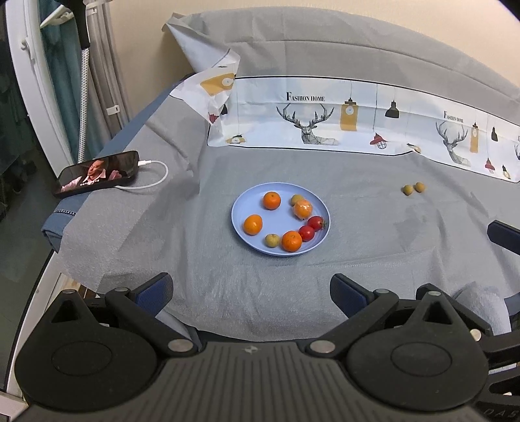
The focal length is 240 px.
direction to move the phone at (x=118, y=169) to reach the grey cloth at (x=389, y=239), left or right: right
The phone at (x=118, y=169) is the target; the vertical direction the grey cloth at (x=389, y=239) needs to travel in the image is up.
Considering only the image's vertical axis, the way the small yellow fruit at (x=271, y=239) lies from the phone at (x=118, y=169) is down.
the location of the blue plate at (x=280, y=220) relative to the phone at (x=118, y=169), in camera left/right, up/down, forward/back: 10 inches to the right, 3 inches down and 6 inches forward
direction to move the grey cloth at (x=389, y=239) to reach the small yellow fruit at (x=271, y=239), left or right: left
